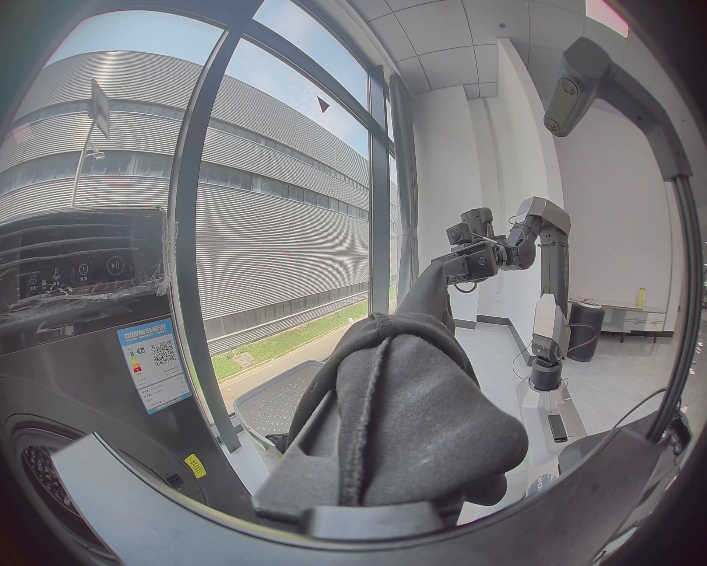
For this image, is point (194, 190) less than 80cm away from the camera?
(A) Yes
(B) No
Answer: (A) Yes
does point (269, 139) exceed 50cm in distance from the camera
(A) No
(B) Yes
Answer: (B) Yes
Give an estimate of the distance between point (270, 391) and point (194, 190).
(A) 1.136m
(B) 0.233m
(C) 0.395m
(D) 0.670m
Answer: (D) 0.670m
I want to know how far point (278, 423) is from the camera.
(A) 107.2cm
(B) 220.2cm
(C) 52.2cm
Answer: (C) 52.2cm
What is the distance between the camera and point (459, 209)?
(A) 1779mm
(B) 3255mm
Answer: (A) 1779mm
